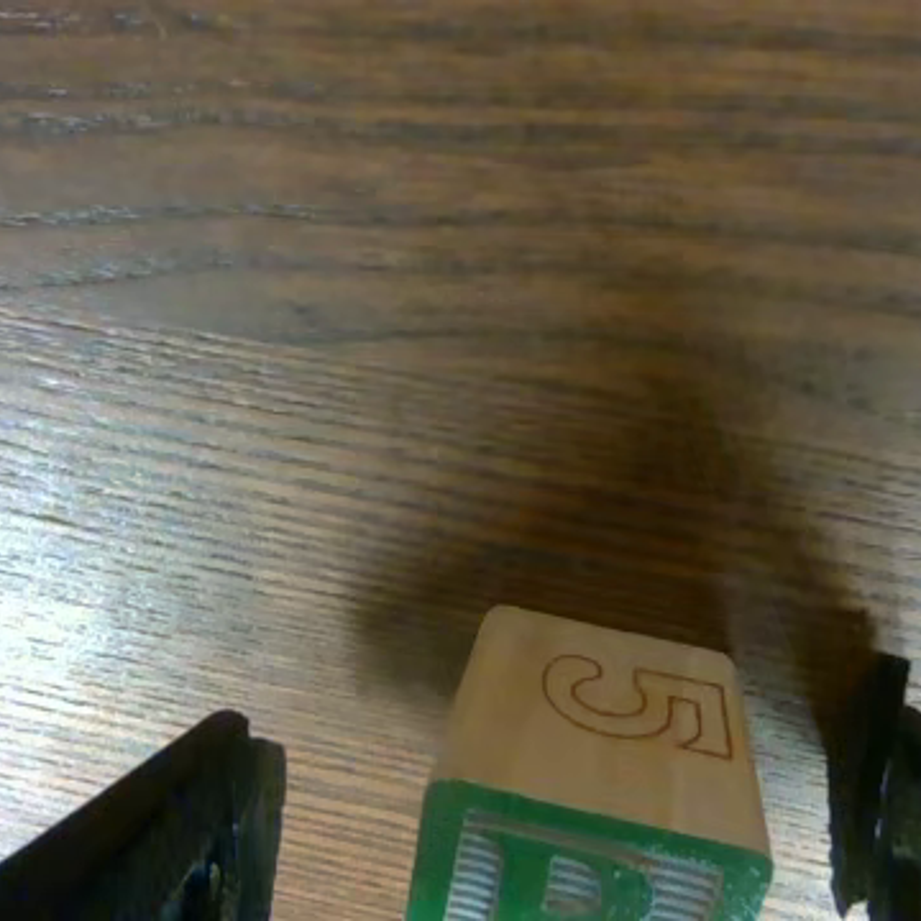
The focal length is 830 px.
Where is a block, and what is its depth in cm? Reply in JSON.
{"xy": [589, 804], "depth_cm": 7.1}
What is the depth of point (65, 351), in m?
0.097
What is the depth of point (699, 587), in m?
0.095
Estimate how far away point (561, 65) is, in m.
0.079
